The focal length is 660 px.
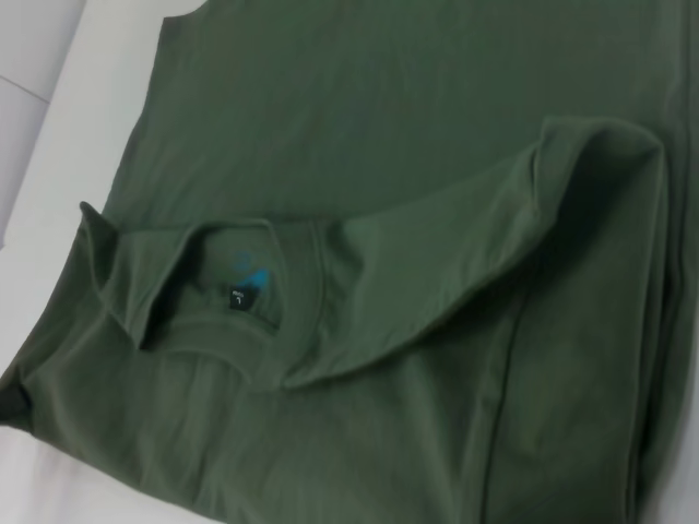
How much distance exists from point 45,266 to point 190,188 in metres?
0.268

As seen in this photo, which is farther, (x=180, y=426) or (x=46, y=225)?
(x=46, y=225)

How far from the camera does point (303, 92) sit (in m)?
0.451

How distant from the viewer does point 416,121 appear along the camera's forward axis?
35.1 centimetres

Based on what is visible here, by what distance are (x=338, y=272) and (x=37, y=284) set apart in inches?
18.37

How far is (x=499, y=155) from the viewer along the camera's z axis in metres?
0.299

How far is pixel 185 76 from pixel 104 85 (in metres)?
0.223

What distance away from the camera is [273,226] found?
0.410 meters

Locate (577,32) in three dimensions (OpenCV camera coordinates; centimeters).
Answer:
(9.8, -10.2, 29.6)

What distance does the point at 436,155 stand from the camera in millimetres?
330

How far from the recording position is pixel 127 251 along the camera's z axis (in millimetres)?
549

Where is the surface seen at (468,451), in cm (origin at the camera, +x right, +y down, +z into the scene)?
(4.1, 6.9, 24.4)

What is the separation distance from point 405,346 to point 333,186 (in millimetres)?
132

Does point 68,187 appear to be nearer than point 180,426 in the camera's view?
No

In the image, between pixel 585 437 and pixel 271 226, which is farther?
pixel 271 226

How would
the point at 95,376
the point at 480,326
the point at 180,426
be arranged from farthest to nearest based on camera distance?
the point at 95,376, the point at 180,426, the point at 480,326

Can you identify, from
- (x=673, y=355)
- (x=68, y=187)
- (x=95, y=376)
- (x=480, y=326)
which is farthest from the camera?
(x=68, y=187)

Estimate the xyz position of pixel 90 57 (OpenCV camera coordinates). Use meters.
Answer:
(-0.350, -0.272, 0.880)

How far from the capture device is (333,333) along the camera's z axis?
0.327 m

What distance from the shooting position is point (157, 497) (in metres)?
0.387

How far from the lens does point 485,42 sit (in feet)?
1.105

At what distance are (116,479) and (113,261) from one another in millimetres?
199

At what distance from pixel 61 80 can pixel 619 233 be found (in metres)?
0.902
